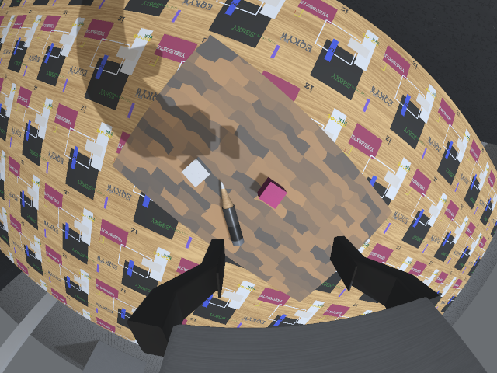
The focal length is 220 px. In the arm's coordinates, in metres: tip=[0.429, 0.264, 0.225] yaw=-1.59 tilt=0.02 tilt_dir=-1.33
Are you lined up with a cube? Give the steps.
Cube: pixel (271, 193)
Where the gripper would land: (259, 183)
Offset right in the image ~ 0.013 m
Offset up in the image ~ -0.005 m
Image right, in the arm's axes = (cos(yaw), sin(yaw)) = (cos(-1.59), sin(-1.59)) = (-0.019, -1.000)
Image up, in the arm's axes = (-sin(yaw), cos(yaw)) = (1.000, -0.019)
Move = offset right * image right + offset up * image up = 0.013 * (-0.019, -1.000) + (-0.005) * (1.000, -0.019) = (-0.005, -0.013) m
Goal = tip + move = (0.429, 0.264) + (-0.005, -0.013) = (0.424, 0.251) m
Length of the move = sqrt((-0.005)**2 + (-0.013)**2) = 0.014 m
Lined up (within 0.02 m)? 0.014 < 0.02, so yes
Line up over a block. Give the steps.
Block: pixel (196, 172)
Where the gripper would land: (259, 183)
Offset right in the image ~ -0.082 m
Offset up in the image ~ 0.020 m
Image right, in the arm's axes = (cos(yaw), sin(yaw)) = (cos(-1.59), sin(-1.59)) = (-0.019, -1.000)
Image up, in the arm's axes = (-sin(yaw), cos(yaw)) = (1.000, -0.019)
Move = offset right * image right + offset up * image up = -0.082 * (-0.019, -1.000) + 0.020 * (1.000, -0.019) = (0.022, 0.082) m
Goal = tip + move = (0.429, 0.264) + (0.022, 0.082) = (0.451, 0.346) m
Length of the move = sqrt(0.022**2 + 0.082**2) = 0.085 m
Lined up to begin with (within 0.02 m)? 0.085 >= 0.02, so no
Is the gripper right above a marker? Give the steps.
Marker: pixel (231, 218)
Where the gripper would land: (259, 183)
Offset right in the image ~ -0.037 m
Offset up in the image ~ -0.044 m
Image right, in the arm's axes = (cos(yaw), sin(yaw)) = (cos(-1.59), sin(-1.59)) = (-0.019, -1.000)
Image up, in the arm's axes = (-sin(yaw), cos(yaw)) = (1.000, -0.019)
Move = offset right * image right + offset up * image up = -0.037 * (-0.019, -1.000) + (-0.044) * (1.000, -0.019) = (-0.043, 0.038) m
Goal = tip + move = (0.429, 0.264) + (-0.043, 0.038) = (0.386, 0.302) m
Length of the move = sqrt((-0.043)**2 + 0.038**2) = 0.057 m
Lined up (within 0.02 m)? 0.057 >= 0.02, so no
